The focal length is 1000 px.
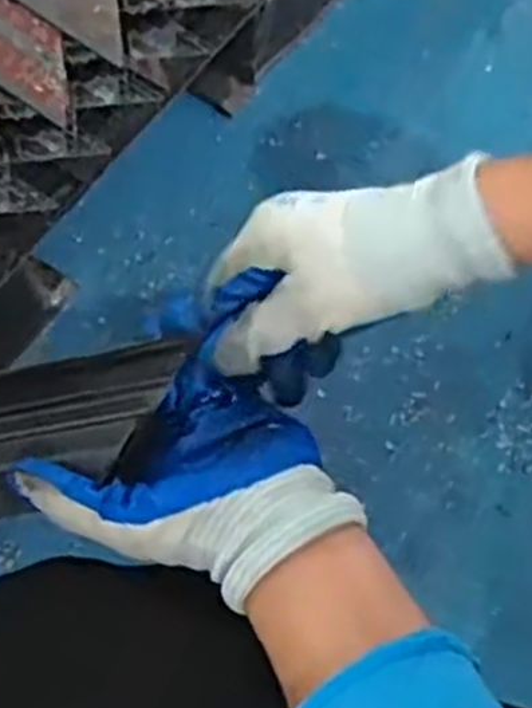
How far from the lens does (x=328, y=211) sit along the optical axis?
42.7 centimetres

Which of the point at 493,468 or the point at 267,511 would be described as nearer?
the point at 267,511

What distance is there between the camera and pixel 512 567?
0.79 meters

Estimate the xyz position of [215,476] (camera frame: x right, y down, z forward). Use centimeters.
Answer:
(-2.1, 5.1, 41.9)

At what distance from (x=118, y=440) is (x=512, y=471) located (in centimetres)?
47.1

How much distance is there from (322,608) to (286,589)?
16 millimetres

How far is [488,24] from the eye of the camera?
3.155ft

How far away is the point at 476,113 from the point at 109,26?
1.377ft

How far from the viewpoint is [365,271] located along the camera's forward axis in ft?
1.37

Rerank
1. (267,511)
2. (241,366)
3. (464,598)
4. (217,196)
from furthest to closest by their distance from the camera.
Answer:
(217,196), (464,598), (241,366), (267,511)

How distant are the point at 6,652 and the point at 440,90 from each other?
705 millimetres

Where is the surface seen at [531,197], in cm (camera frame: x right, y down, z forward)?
(10.6, -6.3, 39.7)

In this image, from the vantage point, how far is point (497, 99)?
3.102ft

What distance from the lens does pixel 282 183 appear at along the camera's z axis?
0.92 metres

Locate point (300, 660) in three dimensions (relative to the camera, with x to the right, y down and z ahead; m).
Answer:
(0.013, 0.113, 0.373)

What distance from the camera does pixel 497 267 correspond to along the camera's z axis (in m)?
0.40

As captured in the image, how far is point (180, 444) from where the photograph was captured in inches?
18.31

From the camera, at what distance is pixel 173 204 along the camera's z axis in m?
0.91

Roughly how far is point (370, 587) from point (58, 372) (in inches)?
7.47

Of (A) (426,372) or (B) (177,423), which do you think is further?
(A) (426,372)

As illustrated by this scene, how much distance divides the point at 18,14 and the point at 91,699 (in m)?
0.44

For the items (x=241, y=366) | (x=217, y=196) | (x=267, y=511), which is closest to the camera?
(x=267, y=511)
